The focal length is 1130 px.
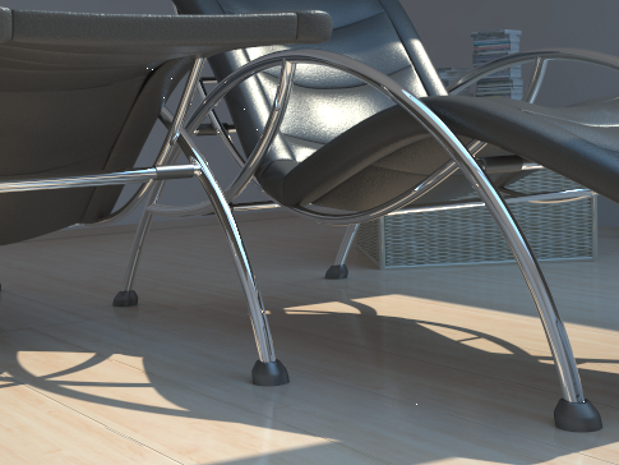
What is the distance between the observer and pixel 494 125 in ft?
6.67

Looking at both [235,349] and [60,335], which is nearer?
[235,349]

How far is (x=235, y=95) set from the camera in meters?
2.77

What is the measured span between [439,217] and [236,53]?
129cm

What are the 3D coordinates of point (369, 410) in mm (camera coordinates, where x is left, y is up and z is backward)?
(-105, -314, -2010)

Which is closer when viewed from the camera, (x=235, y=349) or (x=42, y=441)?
(x=42, y=441)

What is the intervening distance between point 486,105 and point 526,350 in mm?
653

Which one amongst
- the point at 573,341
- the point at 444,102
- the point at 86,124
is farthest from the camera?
the point at 573,341

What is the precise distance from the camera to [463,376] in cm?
226

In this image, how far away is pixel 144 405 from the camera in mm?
2086

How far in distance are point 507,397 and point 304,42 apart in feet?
2.44

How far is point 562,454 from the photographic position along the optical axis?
1.73 metres

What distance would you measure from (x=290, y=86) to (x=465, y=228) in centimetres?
154

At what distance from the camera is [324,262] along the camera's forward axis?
4.14 m

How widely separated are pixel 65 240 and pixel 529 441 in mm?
3821

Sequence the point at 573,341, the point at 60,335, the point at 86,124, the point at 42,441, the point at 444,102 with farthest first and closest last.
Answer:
the point at 60,335, the point at 573,341, the point at 86,124, the point at 444,102, the point at 42,441

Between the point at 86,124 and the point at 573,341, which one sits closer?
the point at 86,124

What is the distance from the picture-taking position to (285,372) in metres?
2.24

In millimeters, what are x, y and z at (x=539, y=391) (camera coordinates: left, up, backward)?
(-420, -293, -2119)

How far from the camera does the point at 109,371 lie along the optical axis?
2.39 metres

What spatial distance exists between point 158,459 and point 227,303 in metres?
1.52

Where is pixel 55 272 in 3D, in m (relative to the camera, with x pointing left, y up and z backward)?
(0.93, -0.15, -4.10)

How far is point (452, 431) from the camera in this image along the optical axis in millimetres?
1866
